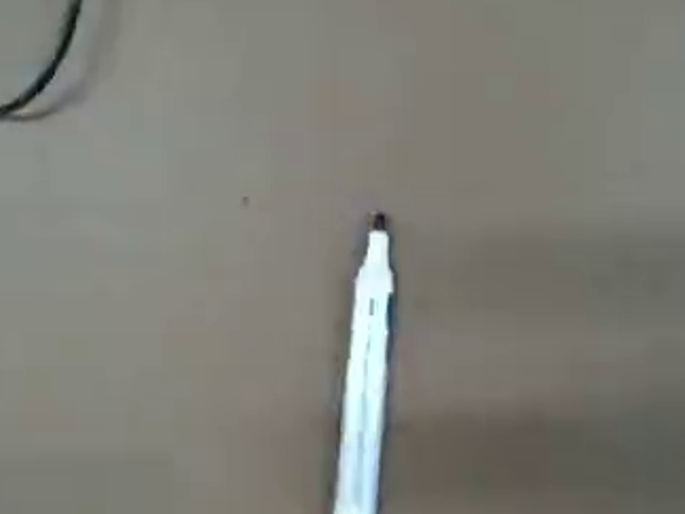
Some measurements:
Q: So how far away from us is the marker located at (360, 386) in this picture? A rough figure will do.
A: Roughly 32 cm from the viewpoint.
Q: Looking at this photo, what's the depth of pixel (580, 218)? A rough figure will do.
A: The camera is 32 cm from pixel (580, 218).
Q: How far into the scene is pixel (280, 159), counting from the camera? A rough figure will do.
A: That's 32 cm.
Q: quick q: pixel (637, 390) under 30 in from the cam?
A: Yes.
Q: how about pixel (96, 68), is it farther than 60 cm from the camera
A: No.
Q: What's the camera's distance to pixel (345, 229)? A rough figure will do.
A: Pixel (345, 229) sits about 32 cm away.
